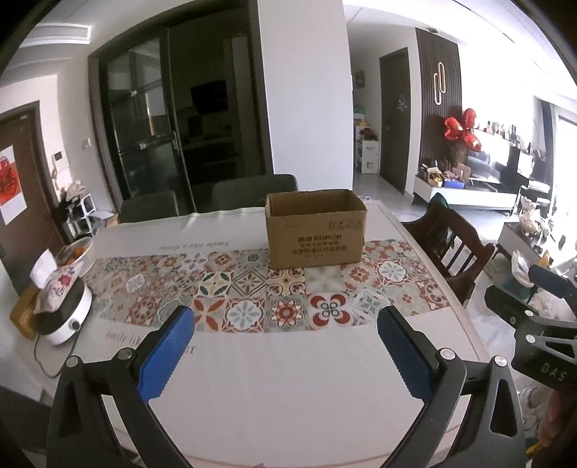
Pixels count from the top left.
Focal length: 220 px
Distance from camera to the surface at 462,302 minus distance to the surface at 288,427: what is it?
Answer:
approximately 266 millimeters
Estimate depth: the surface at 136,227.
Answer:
approximately 862 millimeters
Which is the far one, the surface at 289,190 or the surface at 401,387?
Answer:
the surface at 289,190
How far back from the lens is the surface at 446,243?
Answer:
approximately 706 millimeters
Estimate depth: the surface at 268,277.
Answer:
approximately 539 millimeters
